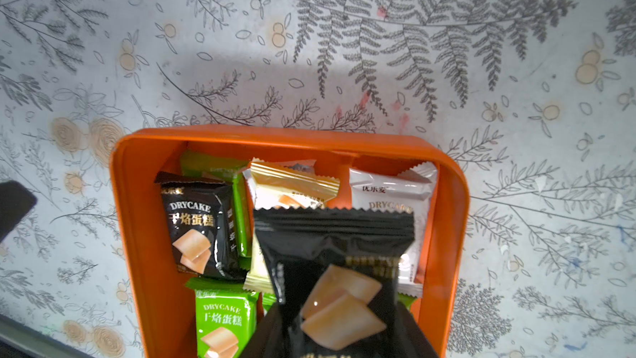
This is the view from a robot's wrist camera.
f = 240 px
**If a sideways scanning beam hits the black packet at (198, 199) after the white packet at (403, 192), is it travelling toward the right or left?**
left

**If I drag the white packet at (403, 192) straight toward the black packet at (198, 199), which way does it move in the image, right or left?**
left

